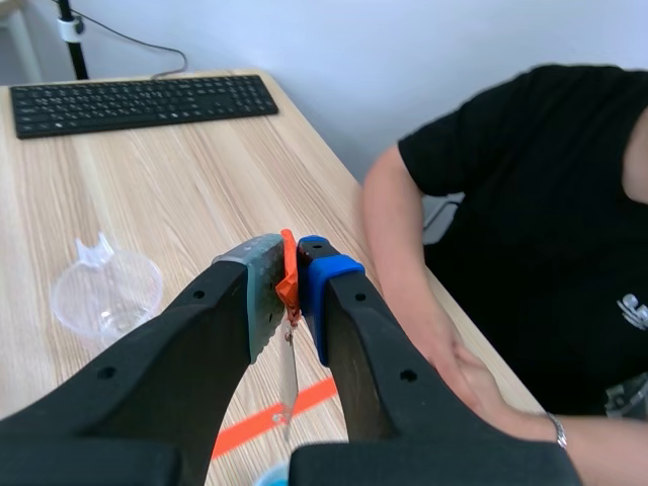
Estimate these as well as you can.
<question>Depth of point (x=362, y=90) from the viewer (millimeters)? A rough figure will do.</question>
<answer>The camera is 826 mm from point (x=362, y=90).</answer>
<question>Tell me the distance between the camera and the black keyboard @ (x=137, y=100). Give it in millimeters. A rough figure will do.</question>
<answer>Close to 663 mm.</answer>
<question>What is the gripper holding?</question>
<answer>A small orange object with a thin pale piece hanging below</answer>
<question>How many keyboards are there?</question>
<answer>One keyboard</answer>
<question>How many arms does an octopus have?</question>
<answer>Eight arms</answer>
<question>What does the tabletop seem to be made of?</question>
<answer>The tabletop seems to be made of light wood or a wood-look laminate.</answer>
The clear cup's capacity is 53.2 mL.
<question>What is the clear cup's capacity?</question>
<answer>The clear cup's capacity is 53.2 mL.</answer>
